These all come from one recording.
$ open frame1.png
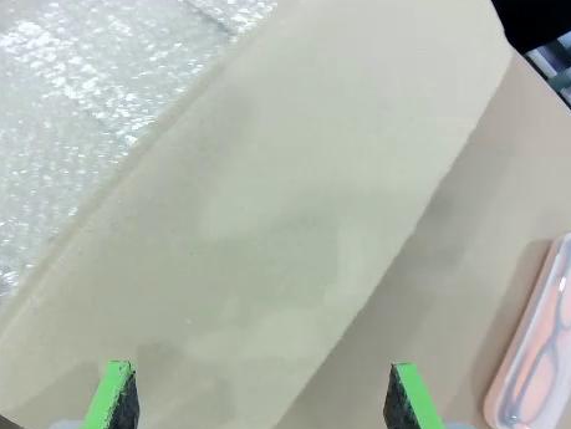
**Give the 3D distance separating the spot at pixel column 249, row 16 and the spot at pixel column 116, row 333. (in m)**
0.20 m

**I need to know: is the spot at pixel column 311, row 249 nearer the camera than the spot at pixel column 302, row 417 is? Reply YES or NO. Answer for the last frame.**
YES

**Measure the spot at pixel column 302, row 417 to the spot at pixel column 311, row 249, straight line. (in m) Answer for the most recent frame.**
0.11 m

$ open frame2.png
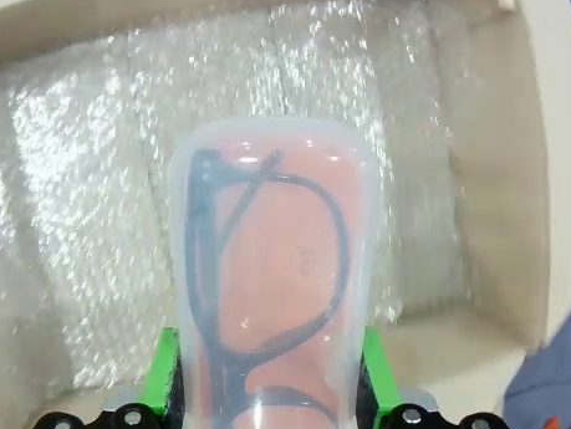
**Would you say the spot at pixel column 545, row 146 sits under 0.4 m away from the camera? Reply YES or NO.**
YES

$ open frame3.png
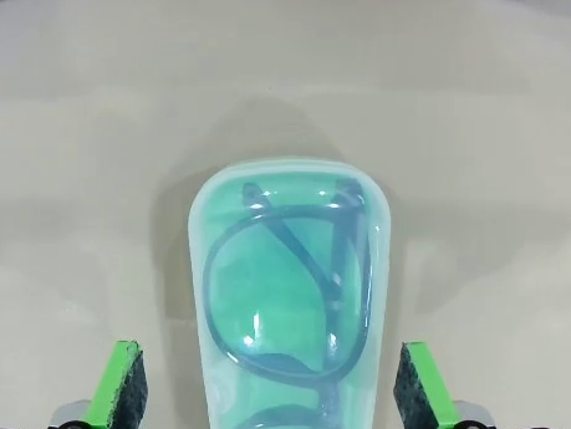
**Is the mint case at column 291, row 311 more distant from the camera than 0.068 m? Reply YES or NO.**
YES

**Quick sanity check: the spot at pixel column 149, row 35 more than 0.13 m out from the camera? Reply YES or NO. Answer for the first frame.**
YES

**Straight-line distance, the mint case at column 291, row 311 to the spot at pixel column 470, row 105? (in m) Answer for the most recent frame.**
0.09 m

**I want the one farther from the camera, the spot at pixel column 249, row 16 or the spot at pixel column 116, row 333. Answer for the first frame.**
the spot at pixel column 249, row 16

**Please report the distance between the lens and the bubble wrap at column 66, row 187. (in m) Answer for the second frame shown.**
0.28 m

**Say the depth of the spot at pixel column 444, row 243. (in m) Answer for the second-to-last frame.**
0.33 m

